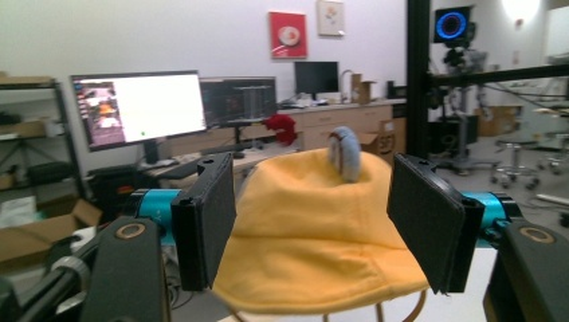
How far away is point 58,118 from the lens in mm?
2400

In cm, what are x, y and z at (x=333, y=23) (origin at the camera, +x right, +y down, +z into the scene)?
(61.0, -172.4, 363.9)

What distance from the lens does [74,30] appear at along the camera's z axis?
241.8cm

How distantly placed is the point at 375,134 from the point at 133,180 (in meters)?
2.369

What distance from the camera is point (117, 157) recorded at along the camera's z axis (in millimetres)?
2701

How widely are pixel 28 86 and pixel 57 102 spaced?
19.5 centimetres

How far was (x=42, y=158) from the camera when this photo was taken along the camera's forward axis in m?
2.524

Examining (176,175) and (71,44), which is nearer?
(176,175)

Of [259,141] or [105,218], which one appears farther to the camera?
[105,218]

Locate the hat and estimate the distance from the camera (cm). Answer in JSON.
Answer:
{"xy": [316, 235], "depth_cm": 18.1}

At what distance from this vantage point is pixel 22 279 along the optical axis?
69.38 inches

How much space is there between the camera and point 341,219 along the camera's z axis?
0.180 m

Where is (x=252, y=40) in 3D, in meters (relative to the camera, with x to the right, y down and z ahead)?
(-0.350, -1.320, 3.197)

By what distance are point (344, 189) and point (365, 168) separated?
0.103 ft

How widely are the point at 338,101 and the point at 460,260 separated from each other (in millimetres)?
3612

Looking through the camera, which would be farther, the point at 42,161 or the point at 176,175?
the point at 42,161

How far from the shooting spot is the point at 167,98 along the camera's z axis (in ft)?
5.214

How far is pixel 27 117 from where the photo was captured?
7.786 feet
